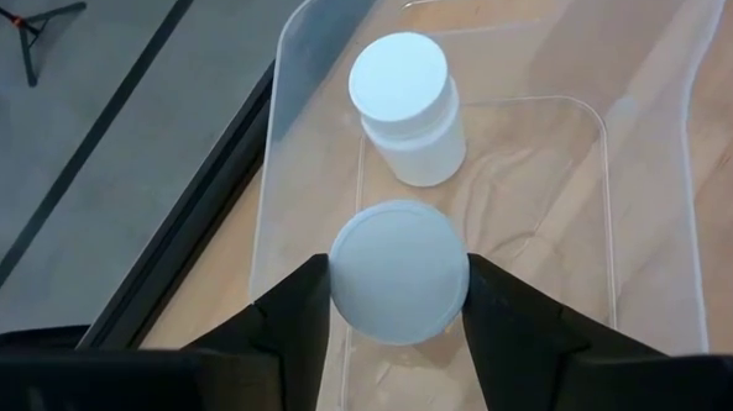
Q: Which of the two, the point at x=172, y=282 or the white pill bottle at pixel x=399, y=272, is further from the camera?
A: the point at x=172, y=282
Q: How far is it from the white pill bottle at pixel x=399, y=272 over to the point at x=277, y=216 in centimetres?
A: around 13.0 cm
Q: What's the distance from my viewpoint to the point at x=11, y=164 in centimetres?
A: around 145.2 cm
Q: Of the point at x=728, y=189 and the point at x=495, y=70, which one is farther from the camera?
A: the point at x=495, y=70
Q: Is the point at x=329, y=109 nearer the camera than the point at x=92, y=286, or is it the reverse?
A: the point at x=329, y=109
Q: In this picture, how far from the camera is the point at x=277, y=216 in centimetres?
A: around 21.5 cm
